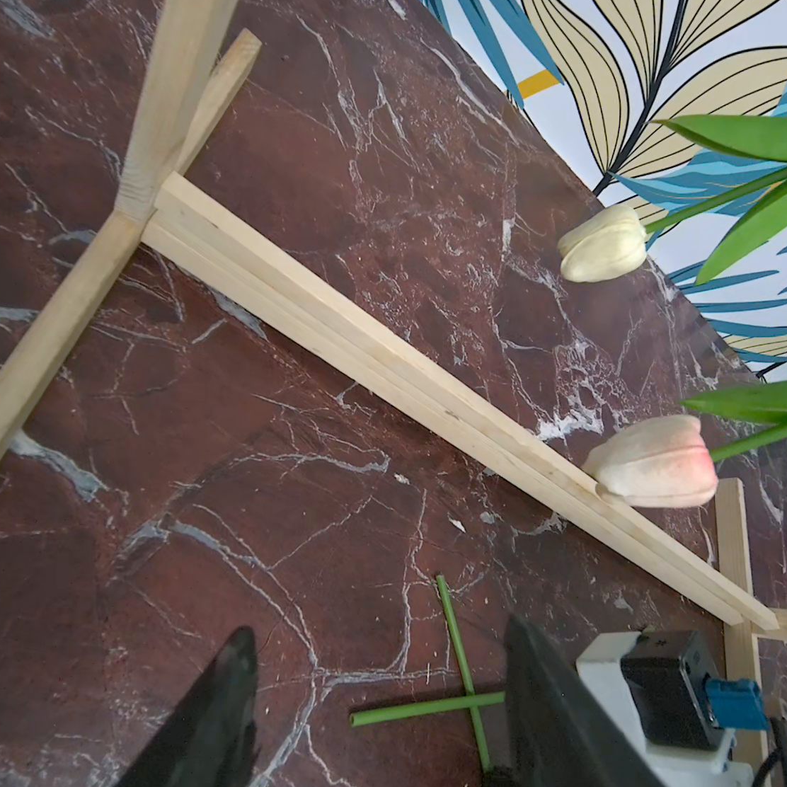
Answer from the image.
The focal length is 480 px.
When the pink tulip at (x=642, y=454) is dragged toward the photo's centre, which side of it leads, left or right?
Answer: left
If someone pokes the right side of the pink tulip at (x=642, y=454) from the camera's perspective, does it slide closer or farther with respect to the stem at (x=374, y=716)?
Answer: closer
Which of the pink tulip at (x=642, y=454) or the stem at (x=374, y=716) would a wiper moving downward from the image's top border reach sooner?
Answer: the pink tulip
